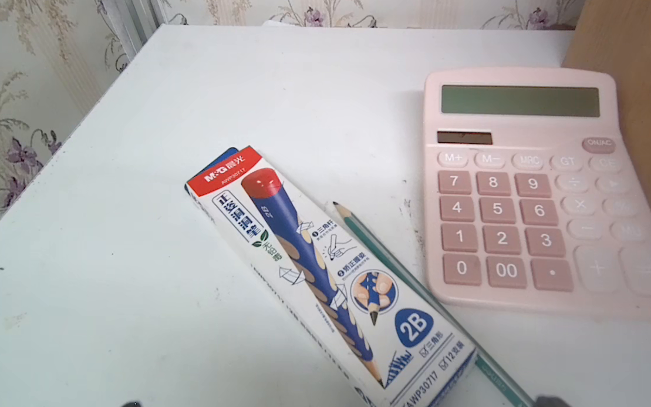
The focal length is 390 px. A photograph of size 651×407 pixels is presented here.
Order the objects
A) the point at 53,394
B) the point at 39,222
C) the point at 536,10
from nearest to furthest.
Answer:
the point at 53,394
the point at 39,222
the point at 536,10

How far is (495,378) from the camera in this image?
17.4 cm

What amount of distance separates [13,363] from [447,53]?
36.4 centimetres

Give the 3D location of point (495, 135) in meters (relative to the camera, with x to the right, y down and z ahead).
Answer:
(0.106, -0.039, 0.238)

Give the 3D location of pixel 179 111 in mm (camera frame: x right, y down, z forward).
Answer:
(-118, -71, 328)

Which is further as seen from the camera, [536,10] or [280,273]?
[536,10]

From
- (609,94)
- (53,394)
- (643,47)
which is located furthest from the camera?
(609,94)

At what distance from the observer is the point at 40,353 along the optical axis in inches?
8.13

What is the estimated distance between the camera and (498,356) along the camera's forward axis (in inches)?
7.18

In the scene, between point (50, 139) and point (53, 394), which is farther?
point (50, 139)

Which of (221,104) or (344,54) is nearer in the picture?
(221,104)

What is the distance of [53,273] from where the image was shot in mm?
238

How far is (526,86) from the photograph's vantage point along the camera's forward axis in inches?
9.63

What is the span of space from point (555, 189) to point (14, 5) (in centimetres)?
42.0

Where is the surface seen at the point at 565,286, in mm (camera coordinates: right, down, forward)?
(116, 37, 186)

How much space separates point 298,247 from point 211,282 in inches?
2.10

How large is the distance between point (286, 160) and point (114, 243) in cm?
11.8

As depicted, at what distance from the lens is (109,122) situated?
326 millimetres

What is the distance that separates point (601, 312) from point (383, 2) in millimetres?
341

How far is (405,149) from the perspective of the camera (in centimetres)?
27.7

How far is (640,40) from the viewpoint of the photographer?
0.708ft

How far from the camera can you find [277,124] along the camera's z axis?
30.7 centimetres

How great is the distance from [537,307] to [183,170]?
0.234 meters
